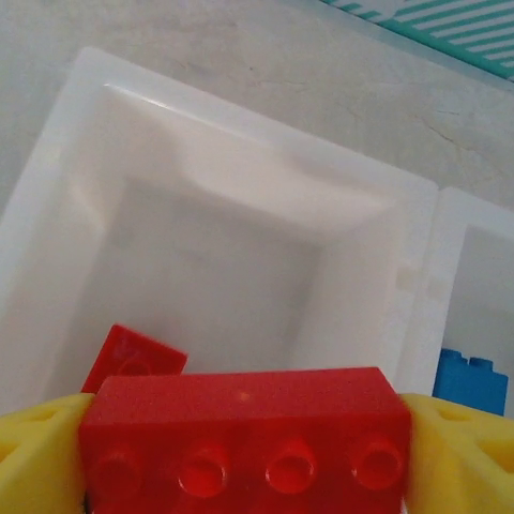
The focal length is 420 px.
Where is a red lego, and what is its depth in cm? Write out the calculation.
Position in the image: (287, 441)
Edges: (80, 441), (408, 441)
Apparent size = 408 − 80 = 328 px
Physical size ≈ 5.9 cm
Depth = focal length × physical size / apparent size = 420 × 5.9 / 328 = 7.6 cm
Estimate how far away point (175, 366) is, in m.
0.164
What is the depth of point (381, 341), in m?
0.124
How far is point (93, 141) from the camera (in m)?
0.128
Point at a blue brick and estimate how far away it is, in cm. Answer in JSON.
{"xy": [470, 384], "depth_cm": 17.5}
